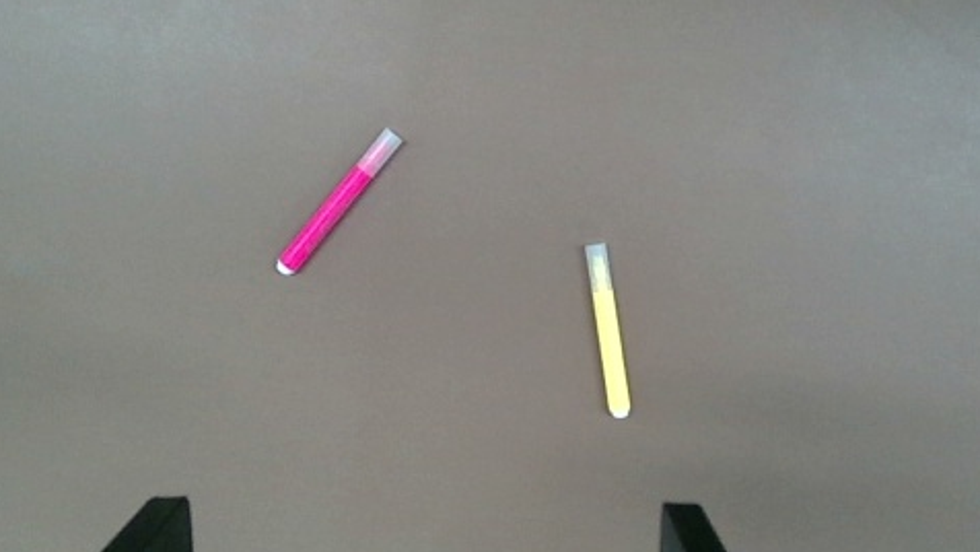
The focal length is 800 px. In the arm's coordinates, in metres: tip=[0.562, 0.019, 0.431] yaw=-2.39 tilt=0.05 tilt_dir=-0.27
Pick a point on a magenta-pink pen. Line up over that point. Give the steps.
Magenta-pink pen: at (388, 143)
Spot straight below the gripper: (483, 268)
Error right in the picture ≈ -0.068 m
Error up in the picture ≈ 0.093 m
Picture right, in the arm's axes = (cos(yaw), sin(yaw)) = (cos(-2.39), sin(-2.39)) = (-0.731, -0.683)
Picture up, in the arm's axes = (-sin(yaw), cos(yaw)) = (0.683, -0.731)
Move = error right × picture right + error up × picture up = -0.068 × (-0.731, -0.683) + 0.093 × (0.683, -0.731) = (0.113, -0.022) m
Target = tip + move = (0.562, 0.019) + (0.113, -0.022) = (0.675, -0.003) m
Distance to move = √(0.113² + (-0.022)²) = 0.115 m
Already lined up (within 0.02 m)? 0.115 ≥ 0.02, so no
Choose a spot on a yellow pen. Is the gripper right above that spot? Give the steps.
Yellow pen: at (598, 256)
Spot straight below the gripper: (483, 268)
Error right in the picture ≈ 0.086 m
Error up in the picture ≈ 0.009 m
Picture right, in the arm's axes = (cos(yaw), sin(yaw)) = (cos(-2.39), sin(-2.39)) = (-0.731, -0.683)
Picture up, in the arm's axes = (-sin(yaw), cos(yaw)) = (0.683, -0.731)
Move = error right × picture right + error up × picture up = 0.086 × (-0.731, -0.683) + 0.009 × (0.683, -0.731) = (-0.057, -0.065) m
Target = tip + move = (0.562, 0.019) + (-0.057, -0.065) = (0.505, -0.046) m
Distance to move = √((-0.057)² + (-0.065)²) = 0.086 m
Lined up (within 0.02 m)? 0.086 ≥ 0.02, so no
